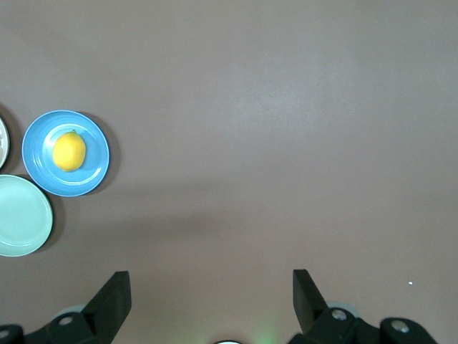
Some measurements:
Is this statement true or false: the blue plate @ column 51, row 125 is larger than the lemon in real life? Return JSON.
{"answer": "true"}

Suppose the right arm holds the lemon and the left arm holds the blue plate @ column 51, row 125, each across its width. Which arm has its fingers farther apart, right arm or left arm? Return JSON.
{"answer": "left arm"}

